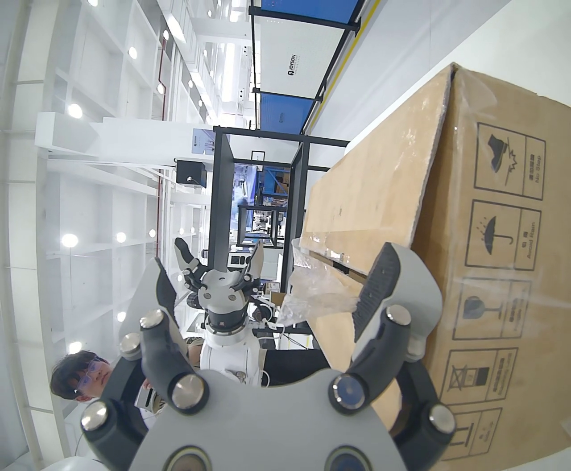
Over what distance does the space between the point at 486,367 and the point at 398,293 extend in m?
0.09

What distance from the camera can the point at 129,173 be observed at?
417.1 centimetres

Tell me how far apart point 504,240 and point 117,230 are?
5.09 meters

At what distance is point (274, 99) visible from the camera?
2.61 metres

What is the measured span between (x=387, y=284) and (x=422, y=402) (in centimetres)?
4.0

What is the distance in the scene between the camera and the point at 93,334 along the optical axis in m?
3.57

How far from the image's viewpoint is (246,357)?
36.6 cm

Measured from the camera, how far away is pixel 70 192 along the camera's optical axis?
10.290ft

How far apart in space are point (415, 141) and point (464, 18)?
128.1cm

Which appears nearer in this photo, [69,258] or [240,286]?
[240,286]

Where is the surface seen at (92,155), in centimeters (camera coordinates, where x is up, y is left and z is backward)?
(107.9, 273.4, -306.1)

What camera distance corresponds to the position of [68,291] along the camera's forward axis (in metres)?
3.14

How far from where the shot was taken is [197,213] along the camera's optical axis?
5433 millimetres

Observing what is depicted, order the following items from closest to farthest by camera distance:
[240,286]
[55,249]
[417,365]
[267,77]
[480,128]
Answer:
[417,365]
[480,128]
[240,286]
[267,77]
[55,249]

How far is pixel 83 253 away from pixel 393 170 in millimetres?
4654

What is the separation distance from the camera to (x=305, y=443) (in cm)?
4.7

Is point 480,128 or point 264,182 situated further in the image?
point 264,182

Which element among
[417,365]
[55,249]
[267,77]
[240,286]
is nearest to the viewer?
[417,365]

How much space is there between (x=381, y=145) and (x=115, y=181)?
4.83 m

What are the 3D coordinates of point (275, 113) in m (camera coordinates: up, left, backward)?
(1.532, 0.052, -2.836)

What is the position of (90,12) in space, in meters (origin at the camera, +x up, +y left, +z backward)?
(3.045, 2.634, -2.626)

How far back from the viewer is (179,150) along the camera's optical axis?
10.608 ft

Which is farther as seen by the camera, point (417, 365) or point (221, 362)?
point (221, 362)
